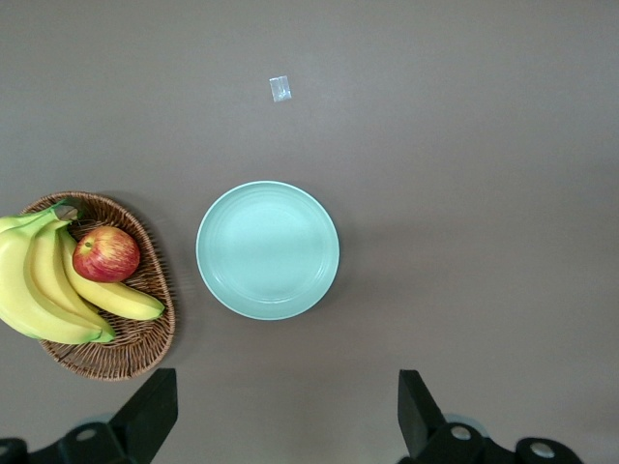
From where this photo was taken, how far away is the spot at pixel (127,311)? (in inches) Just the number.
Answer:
19.9
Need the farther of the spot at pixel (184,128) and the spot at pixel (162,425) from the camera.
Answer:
spot at pixel (184,128)
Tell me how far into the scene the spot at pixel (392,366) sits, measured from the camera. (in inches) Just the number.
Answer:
22.8
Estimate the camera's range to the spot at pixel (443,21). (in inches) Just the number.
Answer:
18.9
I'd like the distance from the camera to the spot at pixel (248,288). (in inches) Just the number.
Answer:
21.6
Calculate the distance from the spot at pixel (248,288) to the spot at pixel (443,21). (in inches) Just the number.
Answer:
17.6
